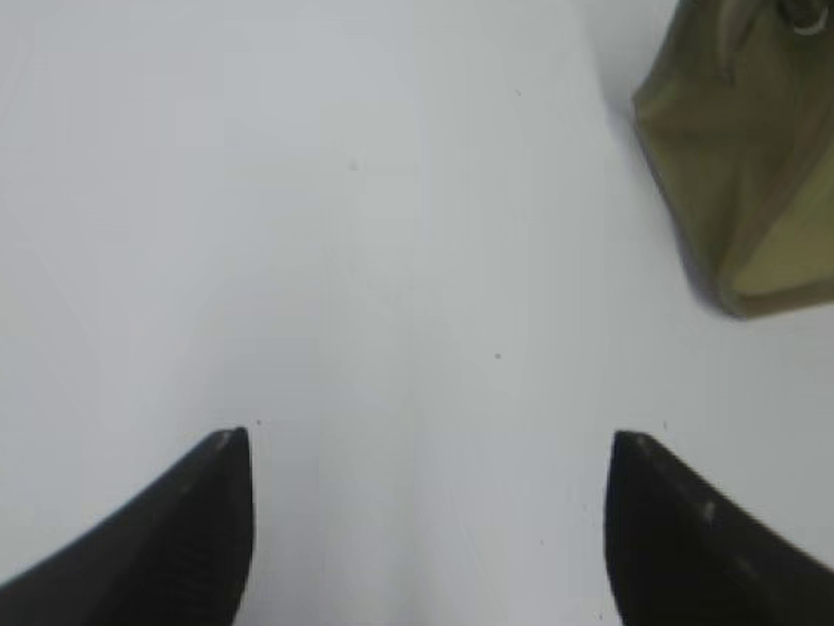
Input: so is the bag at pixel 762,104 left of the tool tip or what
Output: no
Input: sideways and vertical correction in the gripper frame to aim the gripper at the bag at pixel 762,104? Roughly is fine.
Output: The gripper should go 15 cm to the right and 3 cm up.
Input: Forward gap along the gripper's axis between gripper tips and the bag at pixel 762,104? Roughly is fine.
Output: 24 cm or so.
